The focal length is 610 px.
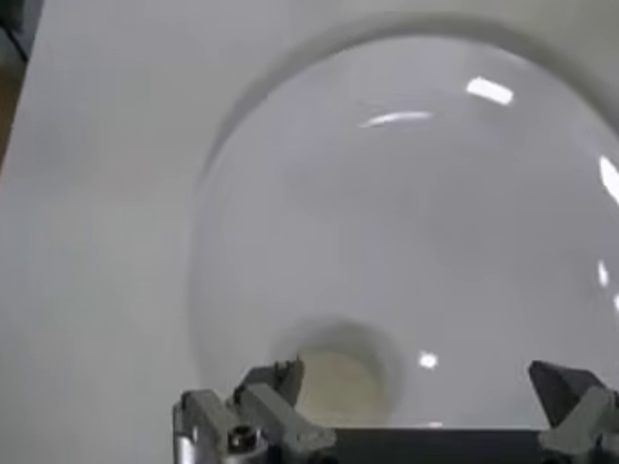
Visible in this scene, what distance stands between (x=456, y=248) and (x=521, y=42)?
146 millimetres

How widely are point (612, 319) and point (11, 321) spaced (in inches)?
16.00

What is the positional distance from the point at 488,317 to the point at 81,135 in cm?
29.9

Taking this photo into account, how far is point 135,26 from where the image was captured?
1.361ft

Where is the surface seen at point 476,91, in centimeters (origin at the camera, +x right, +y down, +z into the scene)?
(10.8, -9.0, 37.9)

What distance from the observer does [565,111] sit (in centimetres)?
37.0

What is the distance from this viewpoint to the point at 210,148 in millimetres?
415

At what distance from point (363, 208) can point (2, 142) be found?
1048mm

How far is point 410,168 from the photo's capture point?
397mm

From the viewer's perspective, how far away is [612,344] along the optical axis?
38.8 centimetres

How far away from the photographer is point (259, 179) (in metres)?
0.395

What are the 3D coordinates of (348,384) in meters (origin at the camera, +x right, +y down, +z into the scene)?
(0.027, 0.103, 0.406)

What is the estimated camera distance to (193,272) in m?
0.393

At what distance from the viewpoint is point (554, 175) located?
0.385m

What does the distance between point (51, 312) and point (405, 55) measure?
28.9cm

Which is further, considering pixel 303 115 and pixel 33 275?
pixel 33 275

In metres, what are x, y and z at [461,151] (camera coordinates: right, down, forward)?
(0.101, -0.053, 0.393)

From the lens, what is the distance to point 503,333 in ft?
1.310

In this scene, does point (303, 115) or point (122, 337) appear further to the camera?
point (122, 337)

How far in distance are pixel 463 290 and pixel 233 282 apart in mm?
153
